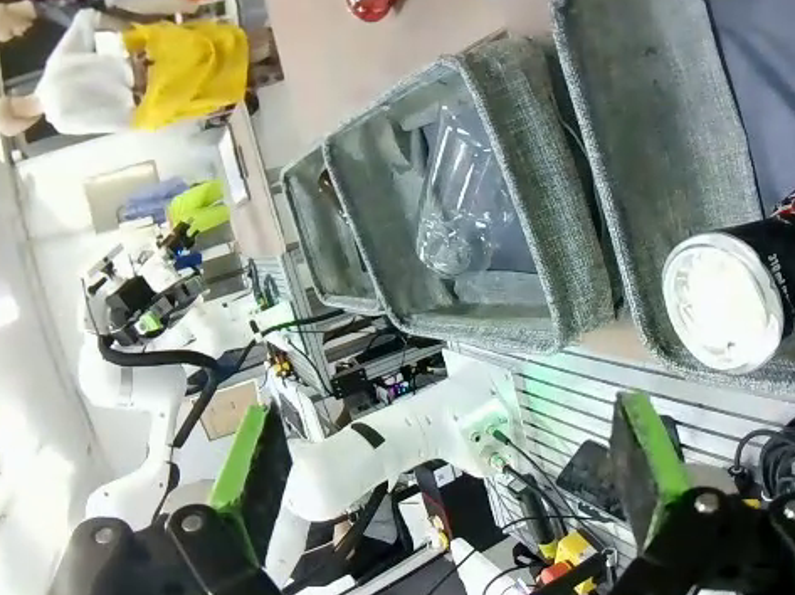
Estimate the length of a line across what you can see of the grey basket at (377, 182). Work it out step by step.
Real size ~ 22.2 cm
Edge pixels: (425, 71), (505, 349)
Size in the image = sqrt((505 - 425)**2 + (349 - 71)**2) = 289 px
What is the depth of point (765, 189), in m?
0.303
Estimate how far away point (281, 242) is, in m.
2.203
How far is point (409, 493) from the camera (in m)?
2.678
